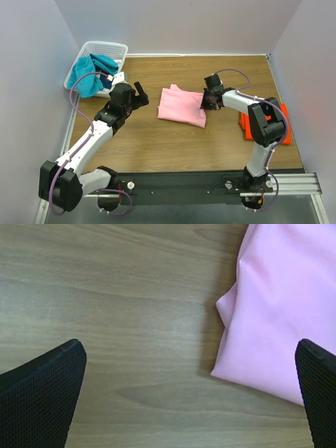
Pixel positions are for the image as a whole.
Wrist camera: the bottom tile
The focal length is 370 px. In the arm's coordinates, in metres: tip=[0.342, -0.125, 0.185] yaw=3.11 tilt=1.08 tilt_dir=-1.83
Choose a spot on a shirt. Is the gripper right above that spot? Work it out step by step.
Shirt: pixel (296, 298)
Going straight down, the gripper lands at: (116, 356)
Error right in the image ~ 0.157 m
Error up in the image ~ 0.052 m
Image right, in the arm's axes = (cos(yaw), sin(yaw)) = (cos(3.11), sin(3.11)) = (-1.000, 0.032)
Image up, in the arm's axes = (-sin(yaw), cos(yaw)) = (-0.032, -1.000)
Move = error right * image right + error up * image up = 0.157 * (-1.000, 0.032) + 0.052 * (-0.032, -1.000) = (-0.159, -0.047) m
Target = tip + move = (0.342, -0.125) + (-0.159, -0.047) = (0.183, -0.172) m
Distance to move = sqrt((-0.159)**2 + (-0.047)**2) = 0.166 m
Lined up (within 0.02 m)? 0.166 >= 0.02, so no
